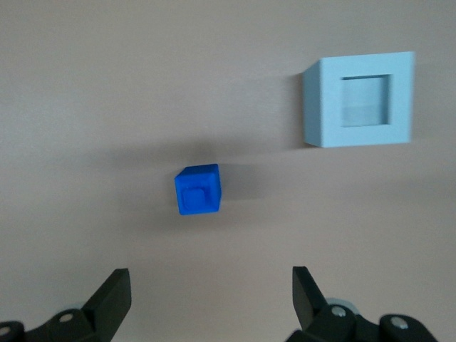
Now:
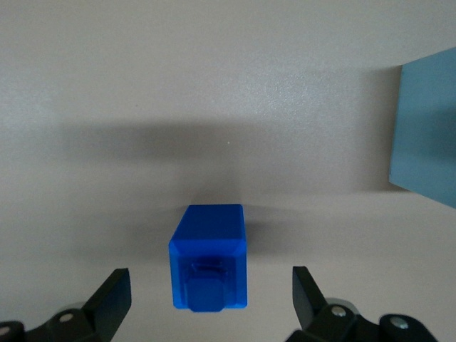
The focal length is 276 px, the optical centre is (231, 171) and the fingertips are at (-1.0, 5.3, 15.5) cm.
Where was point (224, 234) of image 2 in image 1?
[204, 172]
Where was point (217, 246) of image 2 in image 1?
[200, 178]
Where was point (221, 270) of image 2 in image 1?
[204, 189]
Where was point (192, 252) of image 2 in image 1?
[187, 183]
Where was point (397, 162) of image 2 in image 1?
[305, 129]
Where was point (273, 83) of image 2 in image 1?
[228, 89]
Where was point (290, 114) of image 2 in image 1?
[240, 107]
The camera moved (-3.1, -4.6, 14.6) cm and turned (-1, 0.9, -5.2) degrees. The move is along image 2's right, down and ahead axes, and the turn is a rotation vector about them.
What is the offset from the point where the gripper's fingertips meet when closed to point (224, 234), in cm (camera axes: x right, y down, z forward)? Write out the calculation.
Match in image 1: (204, 172)
Lens distortion: small
With the camera's turn undone = (204, 172) rotated by (1, -0.9, 5.2) degrees = (200, 165)
Disparity in y = 165 − 234 = -69 px
Pixels from centre = 165 − 171 = -6 px
Depth = (focal length × move down − pixels from centre × move ahead) ÷ disparity = (276 × (-4.6) − (-6) × 14.6) ÷ (-69) = (-1269.6 − (-87.6)) ÷ (-69) = -1182 ÷ (-69) = 17.1 cm
Right of the camera = (x − centre x) × depth ÷ focal length = (224 − 231) × 17.1 ÷ 276 = -0.4 cm
Down from the camera = (y − centre y) × depth ÷ focal length = (234 − 171) × 17.1 ÷ 276 = 3.9 cm
Offset = (right, down, depth) − fingertips = (-0.4, 3.9, 17.1) − (-1.0, 5.3, 15.5) = (0.6, -1.4, 1.6) cm
Is that point where the fingertips would close? no
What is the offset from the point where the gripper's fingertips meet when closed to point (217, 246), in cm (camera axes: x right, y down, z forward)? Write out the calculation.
Match in image 1: (200, 178)
Lens distortion: small
With the camera's turn undone = (200, 178) rotated by (1, -0.9, 5.2) degrees = (195, 170)
Disparity in y = 170 − 246 = -76 px
Pixels from centre = 170 − 171 = -1 px
Depth = (focal length × move down − pixels from centre × move ahead) ÷ disparity = (276 × (-4.6) − (-1) × 14.6) ÷ (-76) = (-1269.6 − (-14.6)) ÷ (-76) = -1255 ÷ (-76) = 16.5 cm
Right of the camera = (x − centre x) × depth ÷ focal length = (217 − 231) × 16.5 ÷ 276 = -0.8 cm
Down from the camera = (y − centre y) × depth ÷ focal length = (246 − 171) × 16.5 ÷ 276 = 4.5 cm
Offset = (right, down, depth) − fingertips = (-0.8, 4.5, 16.5) − (-1.0, 5.3, 15.5) = (0.2, -0.8, 1.0) cm
Is that point where the fingertips would close? maybe
